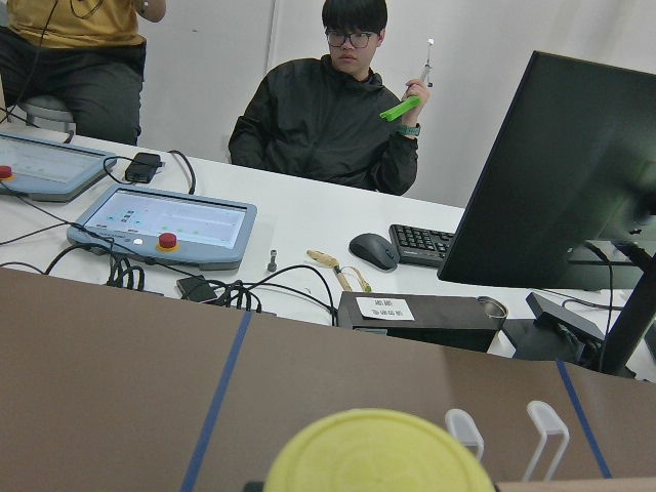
Q: quick one: does the monitor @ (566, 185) move right or left to get to the keyboard @ (420, 246)?
(A) left
(B) right
A: (A) left
Q: To get to the monitor in this view, which way must the mouse slide, left or right?
(A) left
(B) right
A: (B) right
Q: In comparison to the monitor, how is the mouse placed relative to the camera: closer or farther?
(A) closer
(B) farther
A: (B) farther
Q: In camera depth, does carrying the keyboard @ (420, 246) to the monitor take it farther from the lens or closer to the lens?
(A) farther
(B) closer
A: (B) closer
